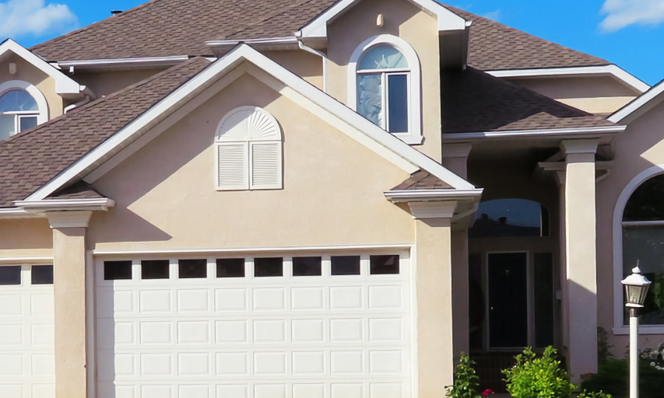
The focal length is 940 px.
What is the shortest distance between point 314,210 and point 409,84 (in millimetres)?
3031

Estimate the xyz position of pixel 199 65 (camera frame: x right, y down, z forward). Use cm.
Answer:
(-249, -253, 1792)

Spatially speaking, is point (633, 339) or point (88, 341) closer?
point (633, 339)

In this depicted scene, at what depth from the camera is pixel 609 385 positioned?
14289mm

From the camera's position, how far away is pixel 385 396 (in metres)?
14.0

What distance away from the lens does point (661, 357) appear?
50.2 ft

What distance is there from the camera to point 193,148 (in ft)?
47.6

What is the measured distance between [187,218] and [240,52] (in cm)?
265

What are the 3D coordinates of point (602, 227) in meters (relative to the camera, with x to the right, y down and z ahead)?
(5.06, 0.54, 17.21)

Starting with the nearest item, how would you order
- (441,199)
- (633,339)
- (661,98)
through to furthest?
1. (633,339)
2. (441,199)
3. (661,98)

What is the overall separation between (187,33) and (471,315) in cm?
851

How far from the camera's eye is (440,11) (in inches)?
606

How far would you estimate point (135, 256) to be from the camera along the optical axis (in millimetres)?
14704

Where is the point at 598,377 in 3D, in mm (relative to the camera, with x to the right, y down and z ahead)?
(4210, 2833, 14564)

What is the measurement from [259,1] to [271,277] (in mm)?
8704

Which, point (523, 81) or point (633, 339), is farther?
point (523, 81)

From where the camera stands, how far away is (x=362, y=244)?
46.2 feet

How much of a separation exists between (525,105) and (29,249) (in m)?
8.63

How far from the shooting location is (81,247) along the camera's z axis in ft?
47.8

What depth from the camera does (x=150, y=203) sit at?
14595mm

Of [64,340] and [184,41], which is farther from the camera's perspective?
[184,41]

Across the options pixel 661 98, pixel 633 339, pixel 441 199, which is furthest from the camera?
pixel 661 98

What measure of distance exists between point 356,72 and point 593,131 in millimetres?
4110
